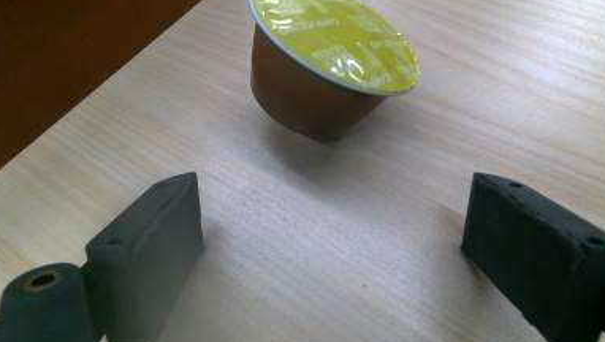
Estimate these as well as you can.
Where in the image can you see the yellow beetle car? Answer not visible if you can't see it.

not visible

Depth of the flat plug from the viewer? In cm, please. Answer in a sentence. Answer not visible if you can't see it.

not visible

